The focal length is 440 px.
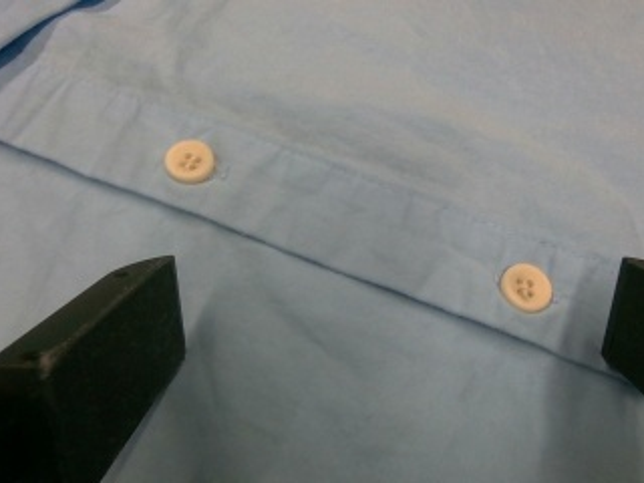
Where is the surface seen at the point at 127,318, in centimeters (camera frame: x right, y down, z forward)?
(-2.9, 1.2, 6.9)

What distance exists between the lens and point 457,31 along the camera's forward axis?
14.1cm

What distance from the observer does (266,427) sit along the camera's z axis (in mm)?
84

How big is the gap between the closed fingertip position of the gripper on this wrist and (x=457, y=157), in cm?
3.7

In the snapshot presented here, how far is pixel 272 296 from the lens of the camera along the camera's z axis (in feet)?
0.306

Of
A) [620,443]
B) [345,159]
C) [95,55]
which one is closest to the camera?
[620,443]

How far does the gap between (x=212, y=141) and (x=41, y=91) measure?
0.059m

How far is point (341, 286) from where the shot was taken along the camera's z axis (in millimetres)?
93

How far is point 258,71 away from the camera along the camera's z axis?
0.133 metres

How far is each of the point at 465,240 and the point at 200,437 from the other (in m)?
0.067

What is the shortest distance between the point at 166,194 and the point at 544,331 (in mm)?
88

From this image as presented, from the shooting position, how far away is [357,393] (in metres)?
0.085

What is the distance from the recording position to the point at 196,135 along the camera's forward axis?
10.8 centimetres

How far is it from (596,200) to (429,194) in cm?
4.4

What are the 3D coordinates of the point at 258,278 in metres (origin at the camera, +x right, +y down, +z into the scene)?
(-0.013, 0.008, 0.095)

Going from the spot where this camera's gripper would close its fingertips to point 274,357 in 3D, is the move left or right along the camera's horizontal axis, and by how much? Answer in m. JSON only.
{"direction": "left", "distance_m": 0.027}

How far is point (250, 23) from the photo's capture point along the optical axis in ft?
0.475

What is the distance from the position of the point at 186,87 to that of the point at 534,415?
0.114 metres

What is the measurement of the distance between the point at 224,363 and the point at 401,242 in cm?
4.5

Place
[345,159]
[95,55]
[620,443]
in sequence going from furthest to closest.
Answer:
[95,55]
[345,159]
[620,443]

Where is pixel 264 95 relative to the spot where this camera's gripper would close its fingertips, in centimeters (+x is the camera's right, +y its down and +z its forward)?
(-3.3, -4.7, 0.7)

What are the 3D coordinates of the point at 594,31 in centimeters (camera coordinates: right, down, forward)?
(9.2, -7.1, 13.9)

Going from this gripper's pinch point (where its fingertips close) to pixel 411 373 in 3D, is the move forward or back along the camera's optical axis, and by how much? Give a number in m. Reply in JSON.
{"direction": "back", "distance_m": 0.026}

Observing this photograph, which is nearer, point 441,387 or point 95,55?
point 441,387

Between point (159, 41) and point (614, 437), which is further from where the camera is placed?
point (159, 41)

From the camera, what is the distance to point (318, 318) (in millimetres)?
91
